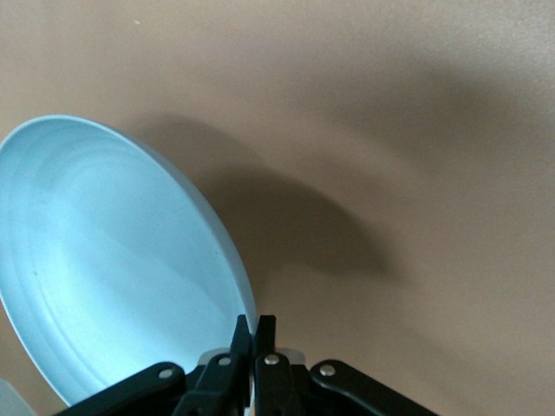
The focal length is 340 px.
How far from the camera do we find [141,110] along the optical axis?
9.88 inches

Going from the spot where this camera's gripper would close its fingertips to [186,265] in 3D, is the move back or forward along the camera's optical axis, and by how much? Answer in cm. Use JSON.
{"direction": "forward", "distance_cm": 2.2}

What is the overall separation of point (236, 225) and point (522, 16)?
0.19 m

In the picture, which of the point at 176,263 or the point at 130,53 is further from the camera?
the point at 130,53

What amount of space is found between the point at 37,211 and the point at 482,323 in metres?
0.27

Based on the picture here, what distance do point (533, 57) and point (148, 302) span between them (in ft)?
0.76

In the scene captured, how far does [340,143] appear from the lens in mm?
185

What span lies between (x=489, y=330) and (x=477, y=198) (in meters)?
0.07

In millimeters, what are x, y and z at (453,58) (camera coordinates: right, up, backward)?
(78, 67, -149)

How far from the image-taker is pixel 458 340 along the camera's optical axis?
187mm

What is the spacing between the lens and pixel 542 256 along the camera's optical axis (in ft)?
0.51

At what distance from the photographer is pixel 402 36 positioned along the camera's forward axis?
0.16 meters

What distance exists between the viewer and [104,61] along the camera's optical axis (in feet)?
0.84

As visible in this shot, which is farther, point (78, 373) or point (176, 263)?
point (78, 373)

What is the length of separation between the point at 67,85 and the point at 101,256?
0.557ft

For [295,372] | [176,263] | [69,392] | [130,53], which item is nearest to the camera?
[295,372]

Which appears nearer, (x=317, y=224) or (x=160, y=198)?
(x=160, y=198)

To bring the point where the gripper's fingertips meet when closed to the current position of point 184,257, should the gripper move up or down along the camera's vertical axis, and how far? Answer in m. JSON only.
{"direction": "up", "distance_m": 0.033}

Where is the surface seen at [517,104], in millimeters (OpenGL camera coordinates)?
(102, 45, -143)

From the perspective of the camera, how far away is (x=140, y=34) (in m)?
0.23

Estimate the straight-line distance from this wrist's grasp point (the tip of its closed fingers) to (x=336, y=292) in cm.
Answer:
7.1

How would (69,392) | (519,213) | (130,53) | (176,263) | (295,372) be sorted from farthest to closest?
(130,53), (69,392), (176,263), (519,213), (295,372)

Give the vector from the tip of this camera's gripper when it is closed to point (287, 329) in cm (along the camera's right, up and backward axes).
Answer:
(1.6, -2.9, -8.2)

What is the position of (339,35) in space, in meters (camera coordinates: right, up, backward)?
(0.030, 0.088, -0.169)

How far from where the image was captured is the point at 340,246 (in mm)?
205

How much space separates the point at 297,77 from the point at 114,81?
156 mm

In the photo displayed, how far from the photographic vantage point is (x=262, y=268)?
0.24 metres
